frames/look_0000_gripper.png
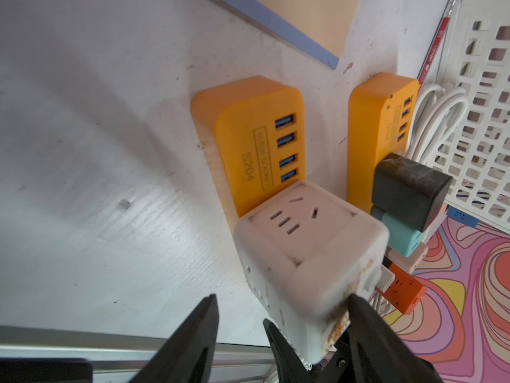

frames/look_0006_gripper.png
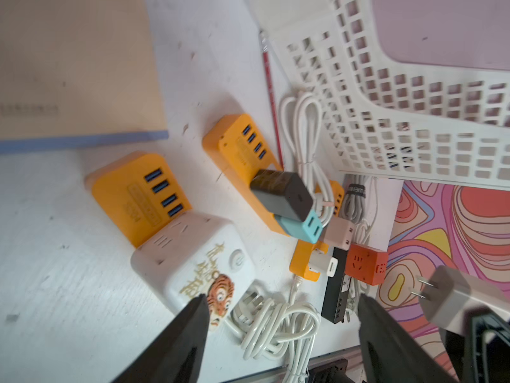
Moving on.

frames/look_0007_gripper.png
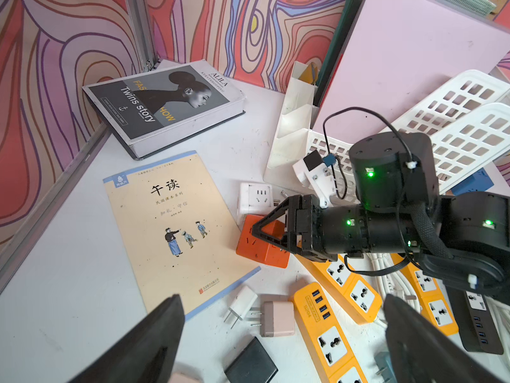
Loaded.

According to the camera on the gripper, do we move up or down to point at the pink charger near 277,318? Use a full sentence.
From the wrist cam's viewpoint, getting the tool on the pink charger near 277,318 means going down.
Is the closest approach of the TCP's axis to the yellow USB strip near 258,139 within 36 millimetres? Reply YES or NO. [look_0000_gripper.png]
NO
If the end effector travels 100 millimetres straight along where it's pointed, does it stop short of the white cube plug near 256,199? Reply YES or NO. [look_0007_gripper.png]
YES
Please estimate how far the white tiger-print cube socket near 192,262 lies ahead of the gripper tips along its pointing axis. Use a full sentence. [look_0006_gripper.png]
The gripper's remaining advance to be level with the white tiger-print cube socket near 192,262 is 35 millimetres.
